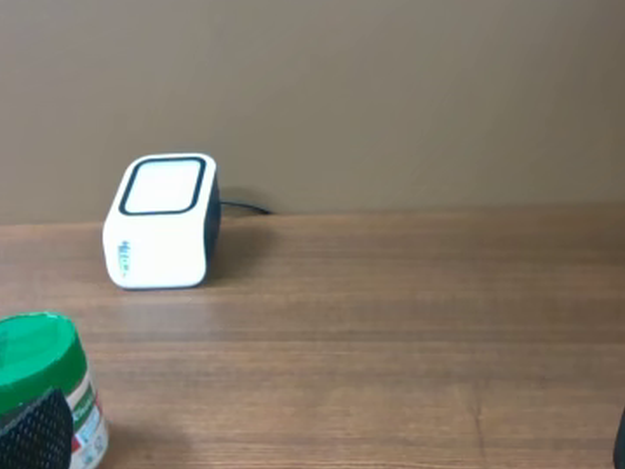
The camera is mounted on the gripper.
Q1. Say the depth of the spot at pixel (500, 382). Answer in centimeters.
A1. Close to 37.6 centimeters.

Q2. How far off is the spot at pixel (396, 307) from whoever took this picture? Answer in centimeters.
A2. Roughly 46.4 centimeters.

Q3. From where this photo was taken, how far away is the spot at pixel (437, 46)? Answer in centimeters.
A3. 55.7 centimeters.

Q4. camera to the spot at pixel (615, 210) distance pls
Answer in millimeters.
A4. Close to 597 millimeters.

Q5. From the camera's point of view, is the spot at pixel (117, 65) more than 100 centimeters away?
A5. No

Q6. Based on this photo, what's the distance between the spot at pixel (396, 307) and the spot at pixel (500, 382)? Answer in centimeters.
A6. Estimated: 11.3 centimeters.

